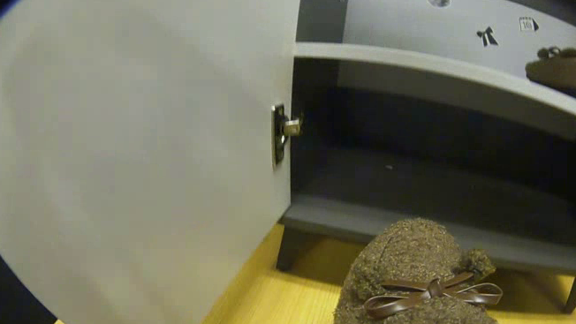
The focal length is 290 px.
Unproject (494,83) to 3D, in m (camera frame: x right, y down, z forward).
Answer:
(0.161, -0.086, 0.182)

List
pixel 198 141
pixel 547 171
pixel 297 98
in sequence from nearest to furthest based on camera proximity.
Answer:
pixel 198 141, pixel 297 98, pixel 547 171

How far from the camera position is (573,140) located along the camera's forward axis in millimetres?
338

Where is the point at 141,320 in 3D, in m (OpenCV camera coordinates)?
(-0.088, 0.089, 0.118)

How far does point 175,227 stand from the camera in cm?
14.8

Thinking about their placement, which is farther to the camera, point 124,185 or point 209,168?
point 209,168

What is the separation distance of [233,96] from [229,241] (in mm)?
118

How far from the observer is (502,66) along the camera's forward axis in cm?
38.1

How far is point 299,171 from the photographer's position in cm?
35.4

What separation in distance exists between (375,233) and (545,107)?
1.433 ft

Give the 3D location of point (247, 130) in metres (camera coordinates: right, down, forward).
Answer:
(-0.030, -0.027, 0.204)

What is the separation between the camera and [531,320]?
21.8 centimetres

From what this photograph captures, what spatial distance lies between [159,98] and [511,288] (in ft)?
1.606

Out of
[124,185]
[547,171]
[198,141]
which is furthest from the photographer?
[547,171]

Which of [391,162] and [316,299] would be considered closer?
[316,299]

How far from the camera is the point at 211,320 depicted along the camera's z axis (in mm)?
287

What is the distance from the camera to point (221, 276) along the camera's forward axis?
19.9 centimetres

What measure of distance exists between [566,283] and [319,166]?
494 mm

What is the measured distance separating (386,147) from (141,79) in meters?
0.442

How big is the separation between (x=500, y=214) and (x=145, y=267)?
0.387 meters

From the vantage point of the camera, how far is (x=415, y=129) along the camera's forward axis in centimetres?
45.8

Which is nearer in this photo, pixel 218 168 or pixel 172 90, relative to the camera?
pixel 172 90

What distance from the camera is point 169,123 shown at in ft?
0.440
